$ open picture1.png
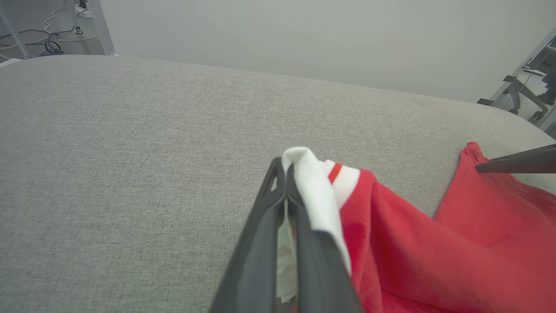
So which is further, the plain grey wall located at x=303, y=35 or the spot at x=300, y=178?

The plain grey wall located at x=303, y=35

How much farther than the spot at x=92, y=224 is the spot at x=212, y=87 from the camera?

146 millimeters

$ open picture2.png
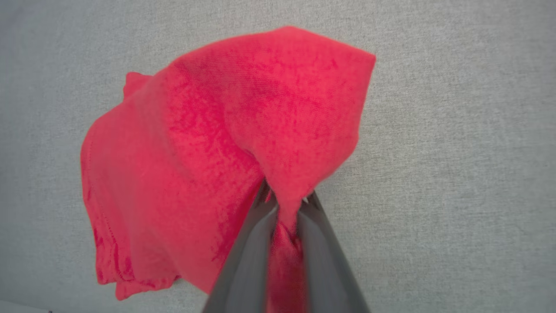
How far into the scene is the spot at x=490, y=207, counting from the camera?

132 millimeters

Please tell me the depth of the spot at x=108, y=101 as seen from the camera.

201 millimeters

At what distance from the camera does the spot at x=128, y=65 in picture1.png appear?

305 millimeters

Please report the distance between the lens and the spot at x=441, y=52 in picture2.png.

153 millimeters

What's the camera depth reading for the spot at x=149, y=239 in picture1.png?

143 millimeters

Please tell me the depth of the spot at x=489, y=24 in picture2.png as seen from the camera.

150 millimeters

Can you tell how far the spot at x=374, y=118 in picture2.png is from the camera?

154 millimeters

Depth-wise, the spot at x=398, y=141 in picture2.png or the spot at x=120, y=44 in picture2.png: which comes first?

The spot at x=398, y=141 in picture2.png

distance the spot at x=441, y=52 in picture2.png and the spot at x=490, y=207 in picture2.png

113 millimeters

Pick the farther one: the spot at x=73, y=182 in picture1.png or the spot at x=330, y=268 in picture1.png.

The spot at x=73, y=182 in picture1.png

